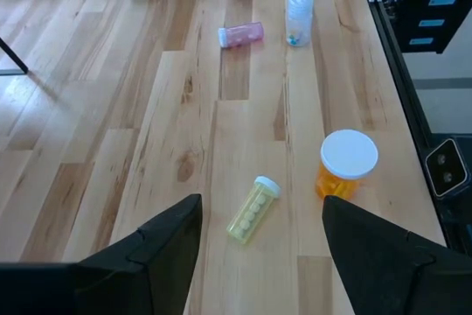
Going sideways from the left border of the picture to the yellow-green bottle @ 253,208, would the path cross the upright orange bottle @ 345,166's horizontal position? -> no
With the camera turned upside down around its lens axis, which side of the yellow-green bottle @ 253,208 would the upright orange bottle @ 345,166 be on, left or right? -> left
